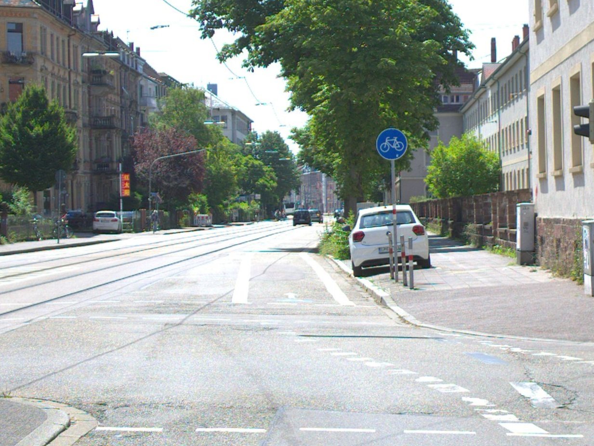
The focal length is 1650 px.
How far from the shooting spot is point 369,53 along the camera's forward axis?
5187 cm

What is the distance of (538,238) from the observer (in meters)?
34.4

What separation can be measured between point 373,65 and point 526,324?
30286 mm

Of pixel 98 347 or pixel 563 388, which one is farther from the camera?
pixel 98 347

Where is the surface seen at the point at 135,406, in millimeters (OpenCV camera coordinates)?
(-1213, 1364, 12426)

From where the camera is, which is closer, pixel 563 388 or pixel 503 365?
pixel 563 388

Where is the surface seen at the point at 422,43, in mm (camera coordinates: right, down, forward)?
(3909, -5566, 51351)

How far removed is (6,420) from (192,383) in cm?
301

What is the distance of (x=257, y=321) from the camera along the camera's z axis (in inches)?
878

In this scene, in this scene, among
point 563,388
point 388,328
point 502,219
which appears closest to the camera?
point 563,388

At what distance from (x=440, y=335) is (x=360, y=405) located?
7.46 m

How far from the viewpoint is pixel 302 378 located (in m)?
14.5

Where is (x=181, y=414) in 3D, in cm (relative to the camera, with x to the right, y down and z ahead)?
(-84, 139, 1203)

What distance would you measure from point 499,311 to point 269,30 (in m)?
38.4

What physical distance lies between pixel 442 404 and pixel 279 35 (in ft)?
176

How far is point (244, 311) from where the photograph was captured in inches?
955

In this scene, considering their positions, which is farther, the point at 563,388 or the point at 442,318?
the point at 442,318

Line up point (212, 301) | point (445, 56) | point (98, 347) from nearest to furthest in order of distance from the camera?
1. point (98, 347)
2. point (212, 301)
3. point (445, 56)

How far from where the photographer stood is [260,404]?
12.6 m

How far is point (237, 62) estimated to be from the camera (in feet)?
217

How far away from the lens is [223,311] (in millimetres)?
24192

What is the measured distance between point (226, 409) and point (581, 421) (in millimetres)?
2623

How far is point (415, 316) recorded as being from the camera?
23999mm
